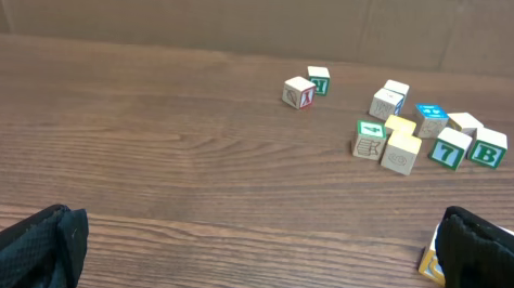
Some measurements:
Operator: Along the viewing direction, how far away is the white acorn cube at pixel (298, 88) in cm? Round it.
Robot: Approx. 46cm
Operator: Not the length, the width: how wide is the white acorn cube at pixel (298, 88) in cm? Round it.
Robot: Approx. 4cm
